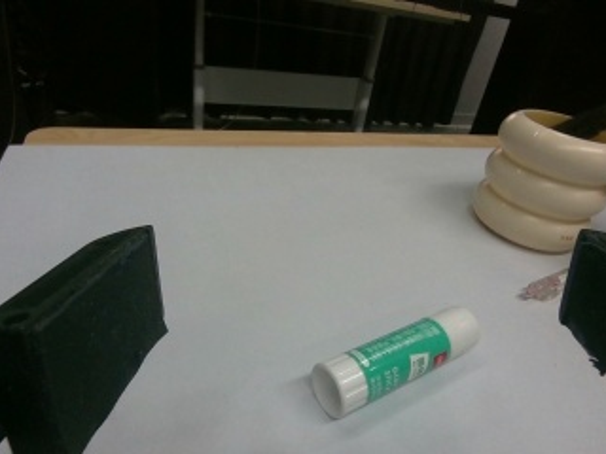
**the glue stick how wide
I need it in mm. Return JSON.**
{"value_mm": 23}

